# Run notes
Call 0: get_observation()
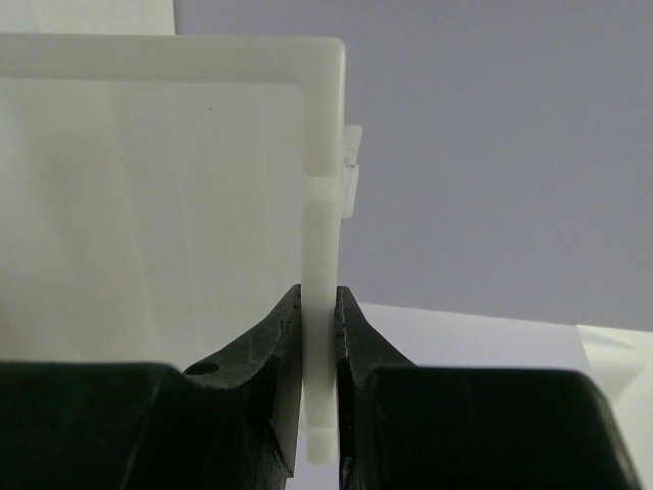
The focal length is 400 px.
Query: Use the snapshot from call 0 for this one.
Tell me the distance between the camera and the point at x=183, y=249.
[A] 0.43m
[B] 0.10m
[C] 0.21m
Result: C
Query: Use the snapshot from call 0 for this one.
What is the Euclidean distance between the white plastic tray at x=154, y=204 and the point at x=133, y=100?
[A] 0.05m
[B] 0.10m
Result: A
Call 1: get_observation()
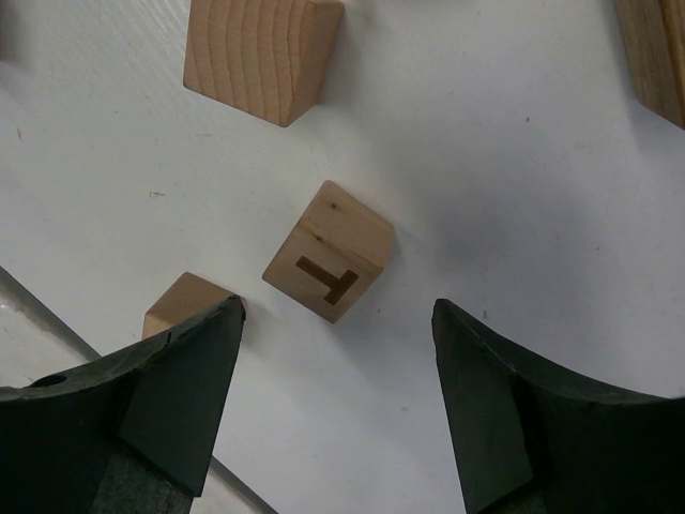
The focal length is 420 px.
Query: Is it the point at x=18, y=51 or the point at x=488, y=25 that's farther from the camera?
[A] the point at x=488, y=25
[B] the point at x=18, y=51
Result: B
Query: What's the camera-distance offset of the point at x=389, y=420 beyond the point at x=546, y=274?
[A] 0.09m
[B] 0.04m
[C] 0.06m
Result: C
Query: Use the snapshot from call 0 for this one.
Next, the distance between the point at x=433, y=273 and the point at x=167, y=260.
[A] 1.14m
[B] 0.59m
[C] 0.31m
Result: B
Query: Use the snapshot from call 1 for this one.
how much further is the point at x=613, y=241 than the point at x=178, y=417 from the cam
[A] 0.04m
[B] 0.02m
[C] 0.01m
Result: A
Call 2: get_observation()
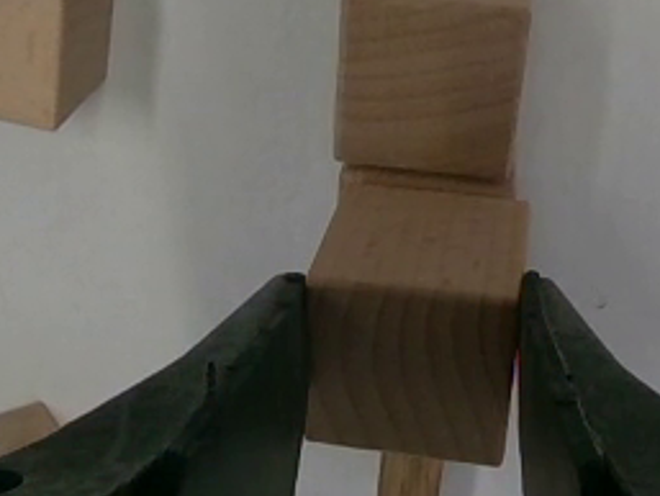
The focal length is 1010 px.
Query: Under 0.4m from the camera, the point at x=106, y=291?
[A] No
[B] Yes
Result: B
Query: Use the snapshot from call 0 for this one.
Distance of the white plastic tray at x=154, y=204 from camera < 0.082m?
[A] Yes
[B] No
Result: B
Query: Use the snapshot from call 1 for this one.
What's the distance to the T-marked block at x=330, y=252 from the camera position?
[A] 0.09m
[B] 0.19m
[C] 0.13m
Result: C
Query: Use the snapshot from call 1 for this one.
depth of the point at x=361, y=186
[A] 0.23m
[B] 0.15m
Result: B
